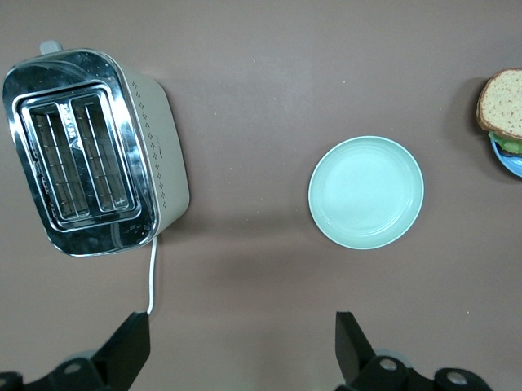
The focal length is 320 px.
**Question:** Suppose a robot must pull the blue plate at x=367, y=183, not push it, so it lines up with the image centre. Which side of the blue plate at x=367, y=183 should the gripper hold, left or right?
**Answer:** left

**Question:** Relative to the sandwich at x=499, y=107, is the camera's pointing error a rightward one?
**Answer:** no

